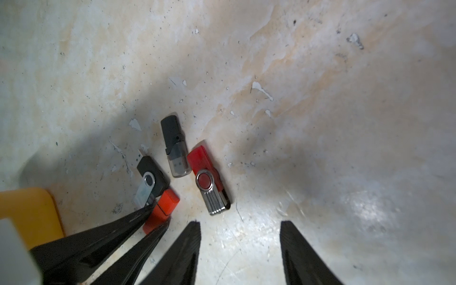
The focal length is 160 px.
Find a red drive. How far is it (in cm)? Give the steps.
Location: (209, 184)
Opposite edges: (196, 184), (219, 175)
Span in the image = √((219 - 196)² + (184 - 175)²) = 25 px
True span ≈ 2.1 cm
Distance from the camera = focal length · true span / span in the image = 160 · 2.1 / 25 = 13.4 cm
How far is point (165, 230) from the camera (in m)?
0.161
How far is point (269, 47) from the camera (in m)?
0.121
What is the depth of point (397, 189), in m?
0.095
